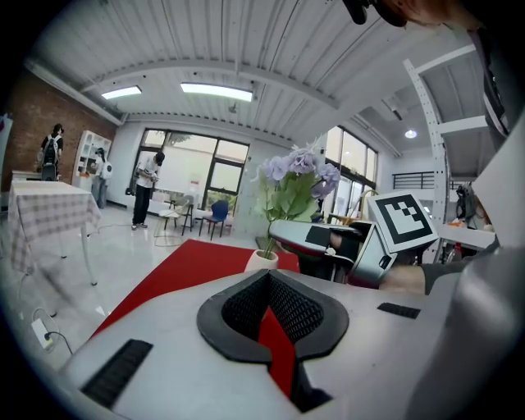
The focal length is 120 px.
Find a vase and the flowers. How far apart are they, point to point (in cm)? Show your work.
Vase: pixel (263, 259), depth ≈ 16.3 cm
Flowers: pixel (296, 168), depth ≈ 15.0 cm
Difference across the image ≈ 12.8 cm
Depth difference = 16.3 - 15.0 = 1.3 cm
Straight-line distance = √(difference across the image² + depth difference²) = √(12.8² + 1.3²) = 12.9 cm
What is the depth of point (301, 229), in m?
0.146
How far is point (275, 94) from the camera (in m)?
1.759
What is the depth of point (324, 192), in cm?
17.3
